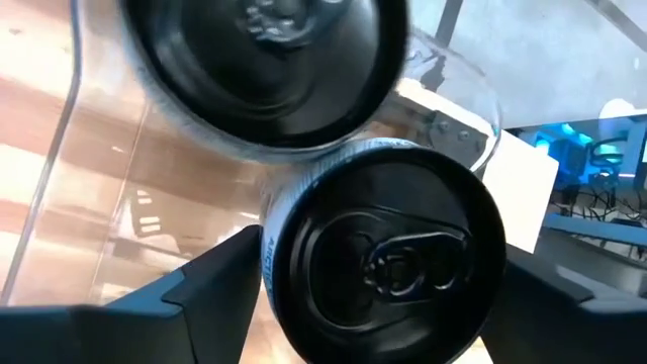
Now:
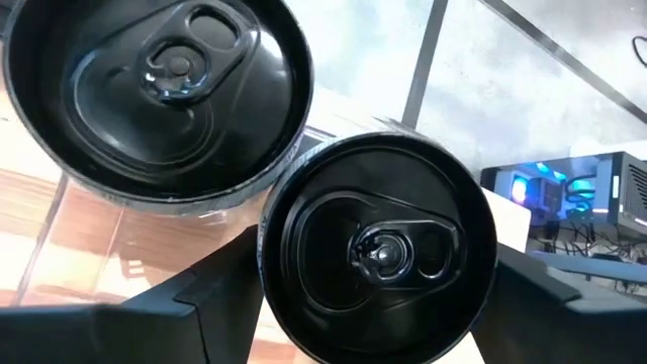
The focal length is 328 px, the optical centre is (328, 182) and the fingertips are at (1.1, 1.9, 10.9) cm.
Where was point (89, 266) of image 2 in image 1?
[106, 184]
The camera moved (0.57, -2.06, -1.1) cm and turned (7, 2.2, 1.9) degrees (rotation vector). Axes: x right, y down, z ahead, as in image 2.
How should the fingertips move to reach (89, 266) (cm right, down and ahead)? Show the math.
In image 1: (106, 184)
Lens distortion: small
Corrected for the turn = (106, 184) rotated by (-7, -2.2, -1.9) degrees = (86, 233)
Disparity in y = 233 - 266 = -33 px
Pixels from centre = 233 - 182 = 51 px
Depth = (focal length × move down - pixels from centre × move ahead) / disparity = (328 × (-2.06) - 51 × (-1.1)) / (-33) = (-675.68 - (-56.1)) / (-33) = -619.58 / (-33) = 18.8 cm
Right of the camera ≈ -13.9 cm
Down from the camera ≈ 4.9 cm
From the fingertips = (right, down, depth) - fingertips = (-13.9, 4.9, 18.8) - (1.1, 1.9, 10.9) = (-15.0, 3.0, 7.9) cm
Would closing now pinch that exact spot? no
